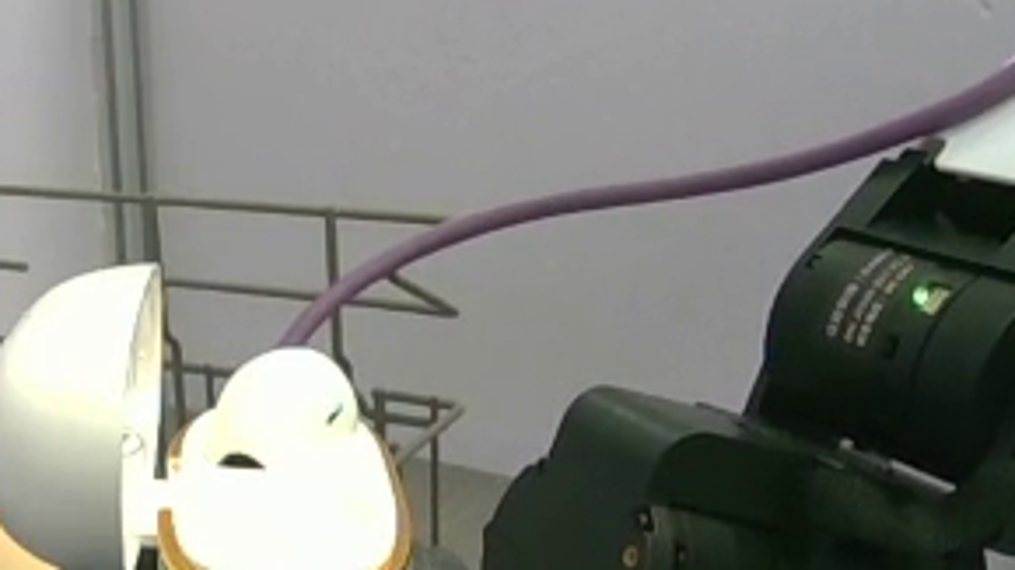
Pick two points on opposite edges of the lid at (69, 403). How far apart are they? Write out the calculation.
Real size ≈ 2.7 cm
Endpoints: (62, 566), (75, 276)
Size in the image = sqrt((75 - 62)^2 + (566 - 276)^2) = 290 px
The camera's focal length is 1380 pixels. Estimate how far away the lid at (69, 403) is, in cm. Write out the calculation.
Depth = focal length * real size / size in the image = 1380 * 2.7 / 290 = 12.8 cm
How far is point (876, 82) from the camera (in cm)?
77.1
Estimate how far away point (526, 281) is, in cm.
91.5
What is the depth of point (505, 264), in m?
0.920
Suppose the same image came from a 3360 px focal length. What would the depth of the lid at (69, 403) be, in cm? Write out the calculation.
Depth = focal length * real size / size in the image = 3360 * 2.7 / 290 = 31.3 cm
